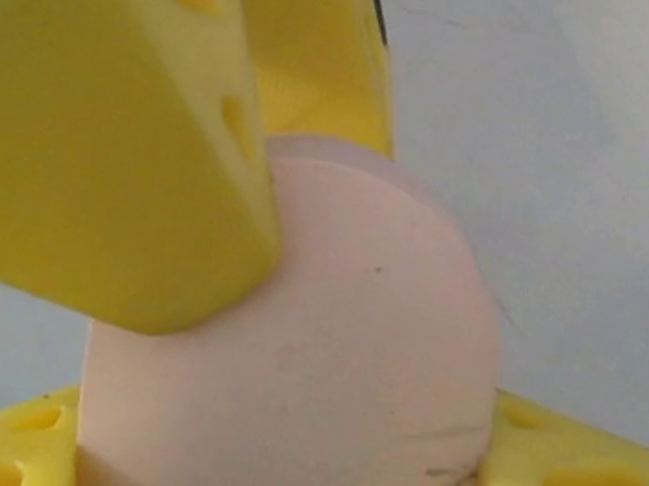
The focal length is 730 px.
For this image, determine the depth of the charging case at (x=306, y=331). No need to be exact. approx. 7 cm
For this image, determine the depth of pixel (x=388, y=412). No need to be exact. approx. 7 cm
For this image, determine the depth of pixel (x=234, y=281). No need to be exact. approx. 7 cm
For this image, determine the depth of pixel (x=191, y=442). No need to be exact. approx. 7 cm
